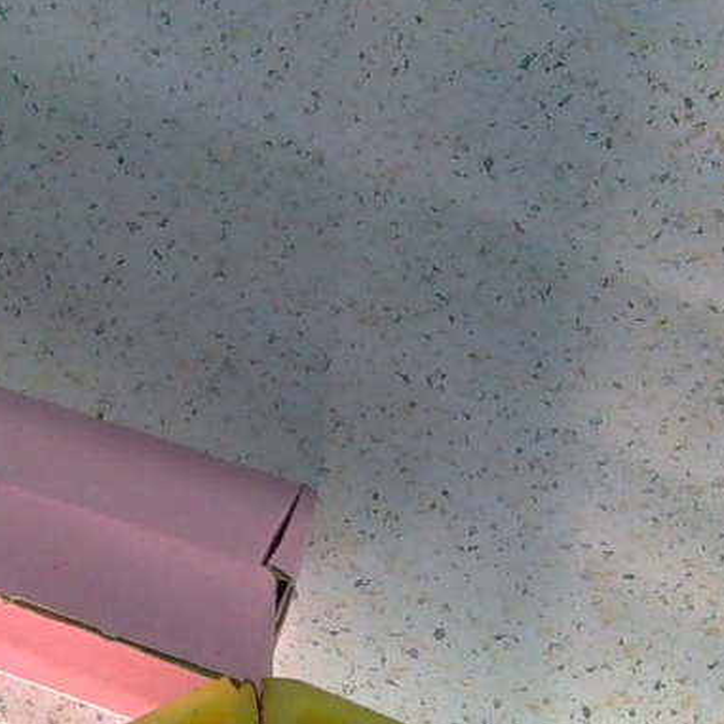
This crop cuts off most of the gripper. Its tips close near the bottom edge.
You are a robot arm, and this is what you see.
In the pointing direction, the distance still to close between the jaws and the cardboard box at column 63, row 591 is 0.6 inches.
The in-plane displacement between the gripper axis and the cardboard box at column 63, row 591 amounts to 1.1 inches left and 0.3 inches up.
